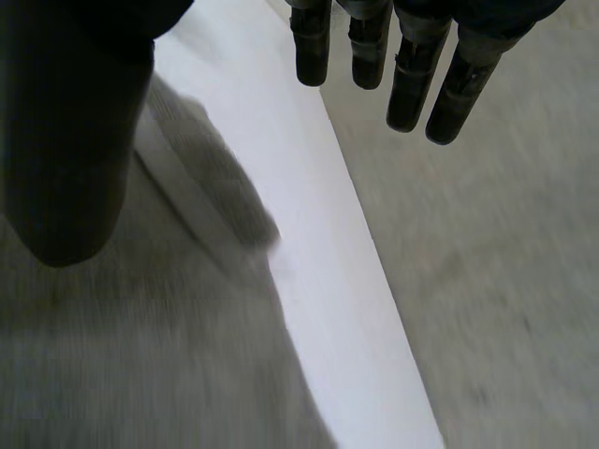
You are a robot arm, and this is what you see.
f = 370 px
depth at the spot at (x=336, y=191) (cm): 59.9
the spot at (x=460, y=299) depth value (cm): 55.6
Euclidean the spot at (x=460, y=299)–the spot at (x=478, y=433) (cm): 18.4
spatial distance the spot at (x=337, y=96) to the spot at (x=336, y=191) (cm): 25.0
